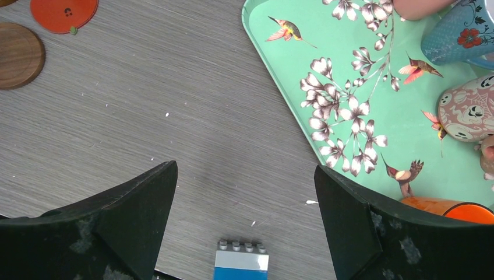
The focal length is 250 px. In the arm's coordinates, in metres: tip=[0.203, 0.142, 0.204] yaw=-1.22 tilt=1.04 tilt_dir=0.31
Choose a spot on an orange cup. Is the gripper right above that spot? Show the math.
Orange cup: at (465, 211)
Where the gripper would land: (235, 175)
Error right in the image: about 0.252 m
Error up in the image: about -0.040 m
Image right, in the arm's axes = (cos(yaw), sin(yaw)) = (cos(-1.22), sin(-1.22)) = (0.344, -0.939)
Image up, in the arm's axes = (-sin(yaw), cos(yaw)) = (0.939, 0.344)
Move = error right * image right + error up * image up = 0.252 * (0.344, -0.939) + (-0.040) * (0.939, 0.344) = (0.049, -0.250) m
New position = tip + move = (0.203, 0.142) + (0.049, -0.250) = (0.252, -0.108) m
Length of the move = sqrt(0.049^2 + (-0.250)^2) = 0.255 m
Lined up (within 0.02 m)? 0.255 >= 0.02, so no
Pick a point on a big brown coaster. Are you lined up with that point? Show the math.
Big brown coaster: at (21, 45)
Where the gripper would land: (235, 175)
Error right in the image: about -0.282 m
Error up in the image: about 0.166 m
Image right, in the arm's axes = (cos(yaw), sin(yaw)) = (cos(-1.22), sin(-1.22)) = (0.344, -0.939)
Image up, in the arm's axes = (-sin(yaw), cos(yaw)) = (0.939, 0.344)
Move = error right * image right + error up * image up = -0.282 * (0.344, -0.939) + 0.166 * (0.939, 0.344) = (0.059, 0.322) m
New position = tip + move = (0.203, 0.142) + (0.059, 0.322) = (0.262, 0.464) m
Length of the move = sqrt(0.059^2 + 0.322^2) = 0.327 m
Lined up (within 0.02 m)? 0.327 >= 0.02, so no
